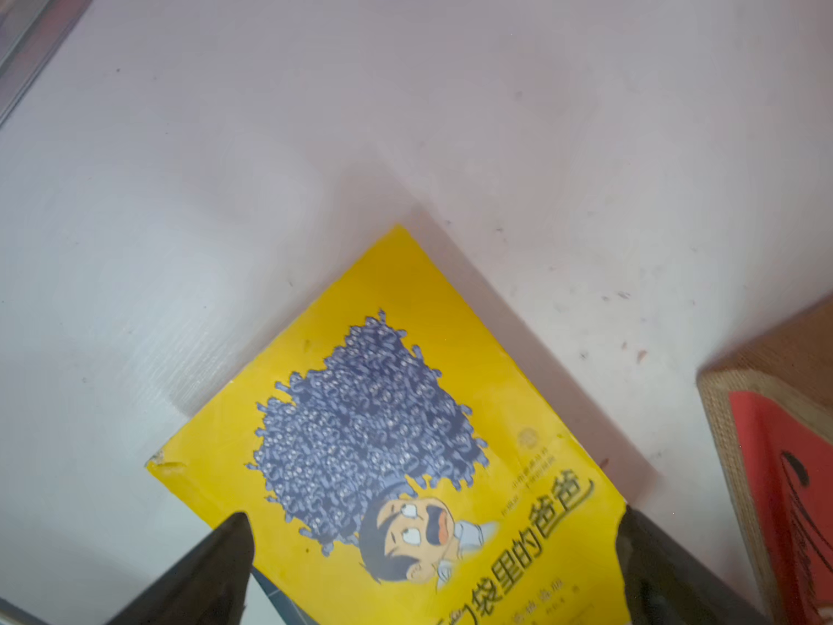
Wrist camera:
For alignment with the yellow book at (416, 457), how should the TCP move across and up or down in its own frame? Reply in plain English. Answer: The in-plane displacement from the gripper axis to the yellow book at (416, 457) amounts to 0.6cm to the left and 3.5cm down.
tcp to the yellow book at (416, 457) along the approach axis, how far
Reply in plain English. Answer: The along-axis distance from the fingertips to the yellow book at (416, 457) works out to 5.9cm.
